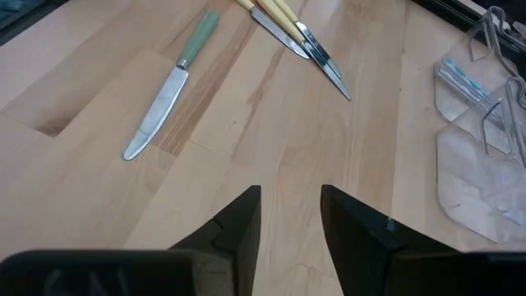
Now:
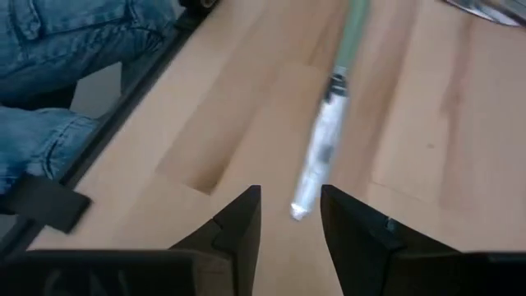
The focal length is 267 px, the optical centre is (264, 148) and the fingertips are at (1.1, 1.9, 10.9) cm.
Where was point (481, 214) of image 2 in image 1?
[255, 166]
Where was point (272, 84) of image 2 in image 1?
[127, 62]
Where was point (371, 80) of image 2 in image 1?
[205, 75]
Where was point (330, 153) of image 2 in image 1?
[163, 118]
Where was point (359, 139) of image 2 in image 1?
[187, 112]
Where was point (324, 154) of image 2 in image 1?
[158, 118]
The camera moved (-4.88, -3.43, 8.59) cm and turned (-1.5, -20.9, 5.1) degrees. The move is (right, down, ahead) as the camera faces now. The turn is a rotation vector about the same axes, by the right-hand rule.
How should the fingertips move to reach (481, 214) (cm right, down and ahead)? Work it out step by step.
In image 1: (255, 166)
Lens distortion: small
With the camera's turn undone = (255, 166) rotated by (1.5, 20.9, -5.1) degrees = (357, 156)
Shift in x = 357 - 481 = -124 px
Pixels from centre = 357 - 264 = 93 px
Depth = (focal length * move right - pixels from centre * move ahead) / shift = (267 * (-4.88) - 93 * 8.59) / (-124) = (-1302.96 - 798.87) / (-124) = -2101.83 / (-124) = 17.0 cm
Right of the camera: about 14.0 cm
Down from the camera: about 4.2 cm
From the fingertips = (right, down, depth) - fingertips = (14.0, 4.2, 17.0) - (1.1, 1.9, 10.9) = (12.9, 2.3, 6.1) cm
Between the fingers? no
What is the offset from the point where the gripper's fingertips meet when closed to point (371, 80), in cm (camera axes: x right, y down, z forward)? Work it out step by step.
In image 1: (205, 75)
Lens distortion: small
With the camera's turn undone = (205, 75) rotated by (1.5, 20.9, -5.1) degrees = (297, 70)
Shift in x = 297 - 371 = -74 px
Pixels from centre = 297 - 264 = 33 px
Depth = (focal length * move right - pixels from centre * move ahead) / shift = (267 * (-4.88) - 33 * 8.59) / (-74) = (-1302.96 - 283.47) / (-74) = -1586.43 / (-74) = 21.4 cm
Right of the camera = (x - centre x) * depth / focal length = (371 - 264) * 21.4 / 267 = 8.6 cm
Down from the camera = (y - centre y) * depth / focal length = (80 - 148) * 21.4 / 267 = -5.5 cm
From the fingertips = (right, down, depth) - fingertips = (8.6, -5.5, 21.4) - (1.1, 1.9, 10.9) = (7.5, -7.4, 10.5) cm
Between the fingers? no
